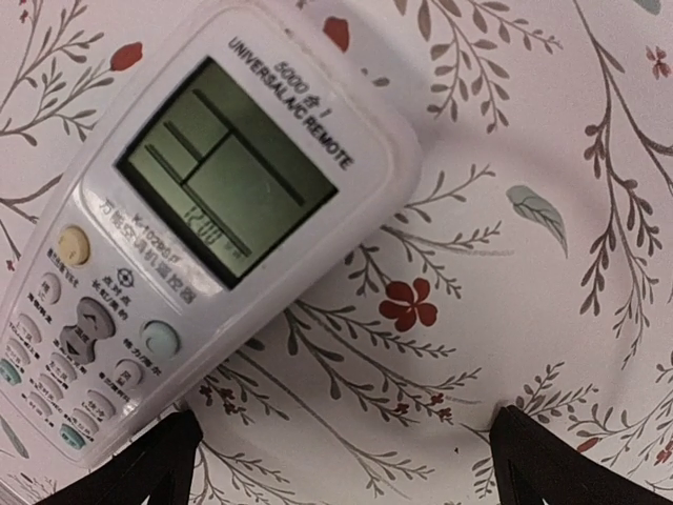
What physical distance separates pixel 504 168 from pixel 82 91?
4.09 inches

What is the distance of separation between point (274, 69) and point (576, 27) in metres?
0.076

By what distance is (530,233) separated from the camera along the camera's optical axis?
0.257ft

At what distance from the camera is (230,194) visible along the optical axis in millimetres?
55

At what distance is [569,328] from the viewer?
8.6cm

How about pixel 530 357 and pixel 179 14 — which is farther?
pixel 530 357

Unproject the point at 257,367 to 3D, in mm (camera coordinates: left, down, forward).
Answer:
(21, 30, 88)

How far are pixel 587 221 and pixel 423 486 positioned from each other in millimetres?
99

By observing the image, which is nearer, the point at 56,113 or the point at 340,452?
the point at 56,113

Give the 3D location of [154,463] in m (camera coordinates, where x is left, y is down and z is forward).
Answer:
(0.045, 0.052, 0.069)

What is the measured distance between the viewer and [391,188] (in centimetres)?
5.5

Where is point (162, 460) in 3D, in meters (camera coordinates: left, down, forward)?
(0.045, 0.054, 0.074)

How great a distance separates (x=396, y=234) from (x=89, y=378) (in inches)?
3.07

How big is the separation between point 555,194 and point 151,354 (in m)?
0.097

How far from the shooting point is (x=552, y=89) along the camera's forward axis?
69mm

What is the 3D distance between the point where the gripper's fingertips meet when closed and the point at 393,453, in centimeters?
1.9

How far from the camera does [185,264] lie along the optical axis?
0.058m

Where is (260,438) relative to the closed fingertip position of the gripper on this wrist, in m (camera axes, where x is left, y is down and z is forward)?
(0.025, 0.003, 0.002)

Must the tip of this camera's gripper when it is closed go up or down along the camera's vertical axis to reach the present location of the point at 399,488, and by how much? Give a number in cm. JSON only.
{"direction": "down", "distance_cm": 2.8}

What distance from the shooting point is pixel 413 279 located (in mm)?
81

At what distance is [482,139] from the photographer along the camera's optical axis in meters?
0.072

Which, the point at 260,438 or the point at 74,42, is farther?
the point at 260,438

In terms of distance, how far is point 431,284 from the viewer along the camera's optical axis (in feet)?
0.268

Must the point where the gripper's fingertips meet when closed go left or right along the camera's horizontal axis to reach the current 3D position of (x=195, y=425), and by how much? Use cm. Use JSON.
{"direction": "left", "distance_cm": 4.5}
